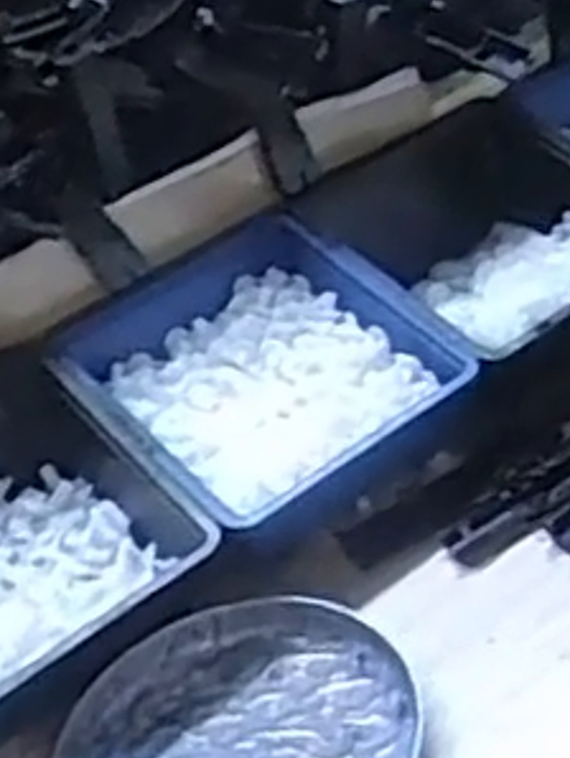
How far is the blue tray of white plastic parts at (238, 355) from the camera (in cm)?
71.4
